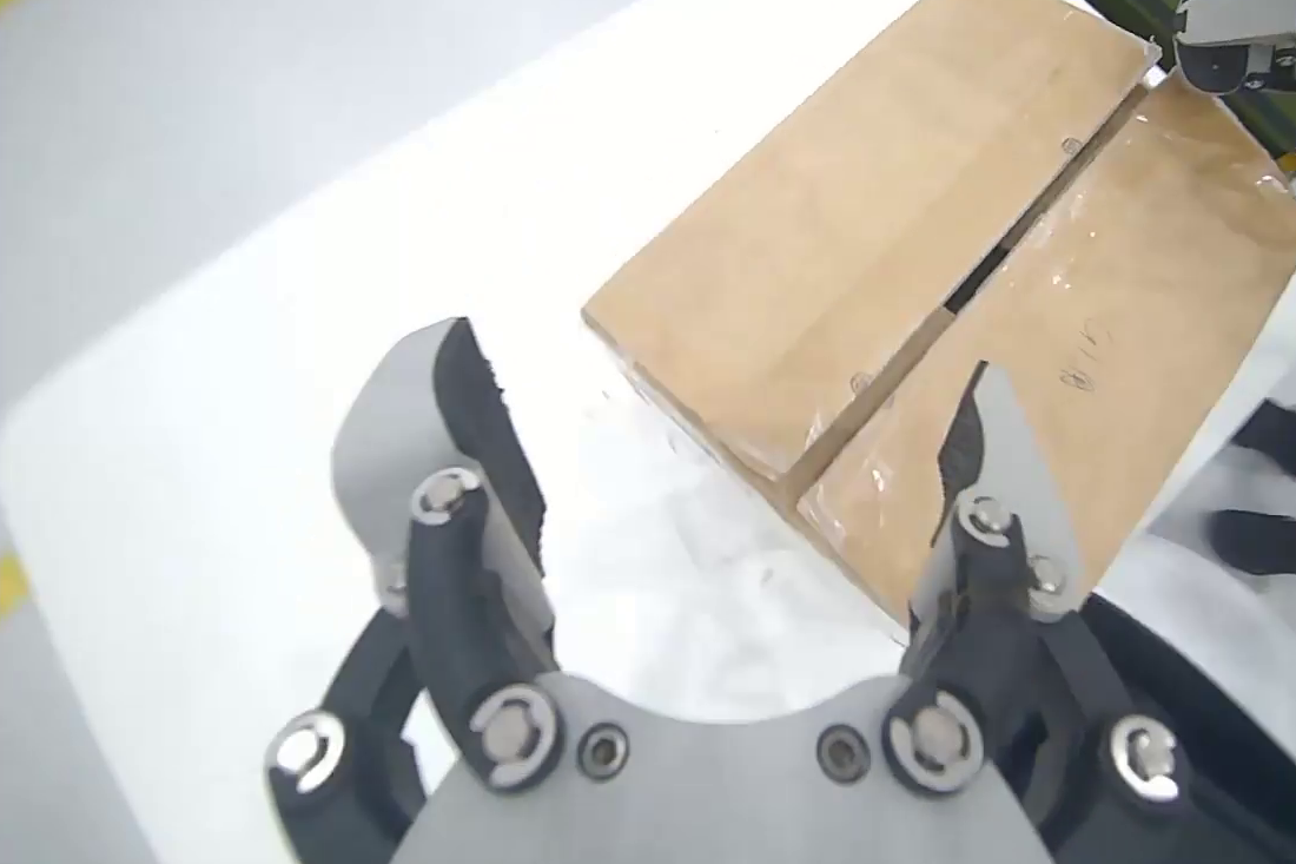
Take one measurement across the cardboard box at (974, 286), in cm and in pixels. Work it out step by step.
Real size: about 24.0 cm
Endpoints: (789, 118), (1171, 464)
Size in pixels = sqrt((1171 - 789)^2 + (464 - 118)^2) = 515 px
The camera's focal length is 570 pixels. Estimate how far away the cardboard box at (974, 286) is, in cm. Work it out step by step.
Distance from the camera = focal length * real size / size in pixels = 570 * 24.0 / 515 = 26.6 cm
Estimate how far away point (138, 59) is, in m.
1.195
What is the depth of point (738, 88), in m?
0.481
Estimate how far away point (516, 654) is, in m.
0.069
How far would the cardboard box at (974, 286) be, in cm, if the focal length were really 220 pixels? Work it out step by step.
Distance from the camera = focal length * real size / size in pixels = 220 * 24.0 / 515 = 10.3 cm
